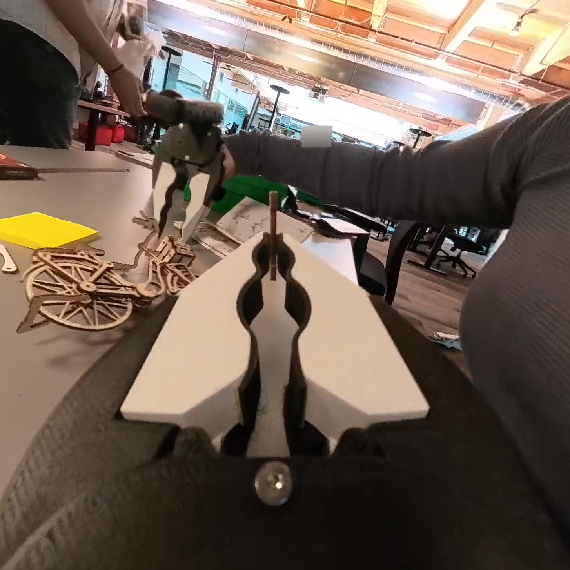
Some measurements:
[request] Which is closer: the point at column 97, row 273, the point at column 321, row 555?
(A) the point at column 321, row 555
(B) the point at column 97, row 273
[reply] (A) the point at column 321, row 555
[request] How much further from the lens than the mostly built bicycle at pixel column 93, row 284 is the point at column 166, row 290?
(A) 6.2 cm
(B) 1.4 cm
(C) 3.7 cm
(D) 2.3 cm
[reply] (A) 6.2 cm
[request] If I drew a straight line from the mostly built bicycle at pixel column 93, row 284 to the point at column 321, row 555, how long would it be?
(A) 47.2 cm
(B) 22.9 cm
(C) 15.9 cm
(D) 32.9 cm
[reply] (B) 22.9 cm
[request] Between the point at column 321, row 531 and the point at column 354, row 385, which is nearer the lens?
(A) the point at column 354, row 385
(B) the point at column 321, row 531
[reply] (B) the point at column 321, row 531
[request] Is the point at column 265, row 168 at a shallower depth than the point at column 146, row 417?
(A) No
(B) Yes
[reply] (A) No
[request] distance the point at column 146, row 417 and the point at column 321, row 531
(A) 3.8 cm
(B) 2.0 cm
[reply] (A) 3.8 cm
